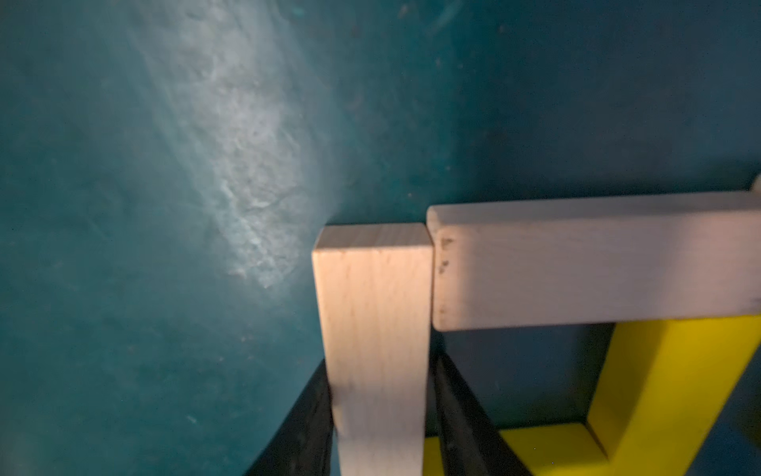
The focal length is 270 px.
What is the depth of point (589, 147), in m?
0.07
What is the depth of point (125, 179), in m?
0.07
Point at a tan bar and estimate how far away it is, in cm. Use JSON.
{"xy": [374, 296], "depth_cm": 6.8}
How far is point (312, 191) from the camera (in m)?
0.07
